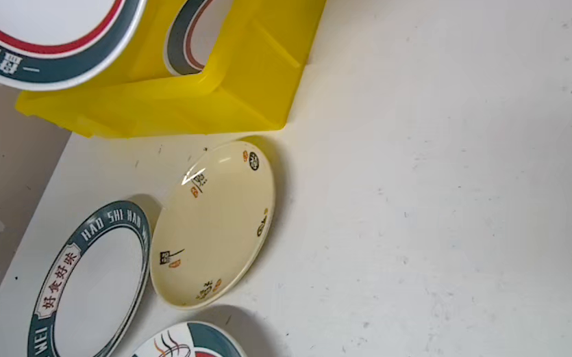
Of point (111, 355) and point (49, 278), nearest the camera position is point (111, 355).
Relative to the camera, point (185, 98) sits at a depth of 0.429 meters.
The real-world distance between point (429, 330) and point (49, 278) is approximately 0.462 meters.
From where the picture was taken, point (531, 174) is about 0.277 meters away.
In this image, the depth of point (539, 31) is roughly 0.313 meters.
As the crow flies, point (164, 127) to point (531, 174) is 0.406 meters.
Of point (429, 330) and point (164, 127), the camera is closer to point (429, 330).
